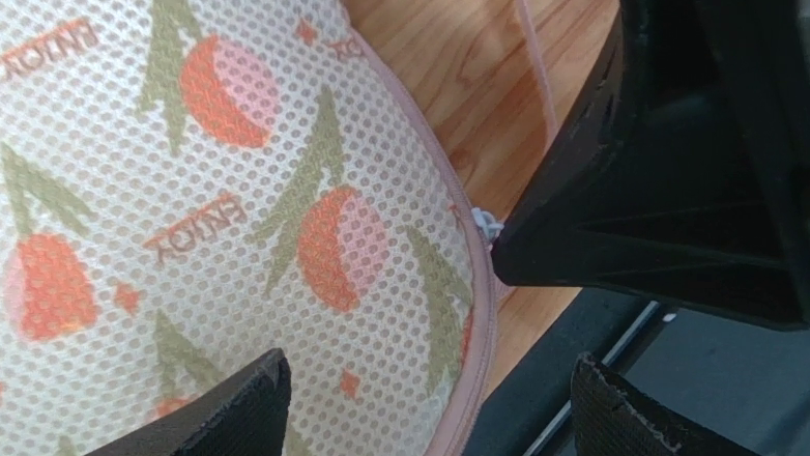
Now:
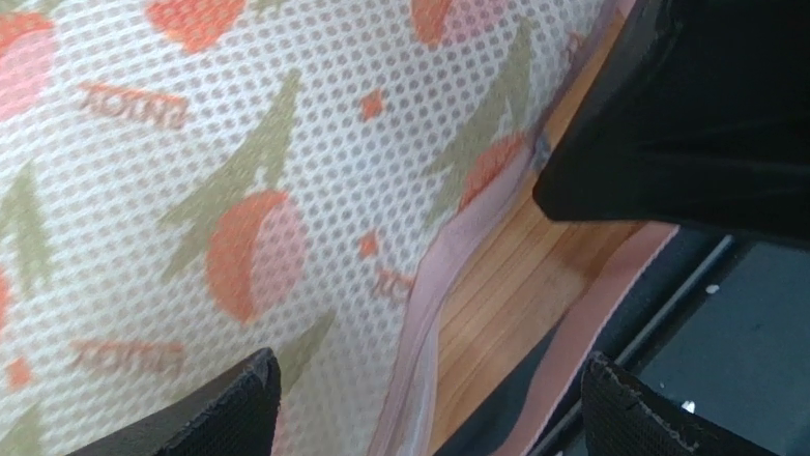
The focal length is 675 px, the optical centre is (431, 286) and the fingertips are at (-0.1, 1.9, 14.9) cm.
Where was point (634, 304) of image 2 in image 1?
[598, 331]
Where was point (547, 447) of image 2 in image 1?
out of view
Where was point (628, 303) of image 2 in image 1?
[592, 330]
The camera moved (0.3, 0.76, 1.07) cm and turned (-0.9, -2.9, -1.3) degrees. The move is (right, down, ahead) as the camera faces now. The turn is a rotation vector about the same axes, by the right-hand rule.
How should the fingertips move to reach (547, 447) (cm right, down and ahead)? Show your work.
Match in image 1: out of view, so can't triangulate
Estimated depth ≈ 20.6 cm
Right of the camera = (x - centre x) × depth / focal length = (547 - 431) × 20.6 / 675 = 3.5 cm
Down from the camera = (y - centre y) × depth / focal length = (447 - 286) × 20.6 / 675 = 4.9 cm
Offset = (right, down, depth) - fingertips = (3.5, 4.9, 20.6) - (-0.1, 1.9, 14.9) = (3.6, 3.0, 5.7) cm
Would the fingertips close on that exact spot? no
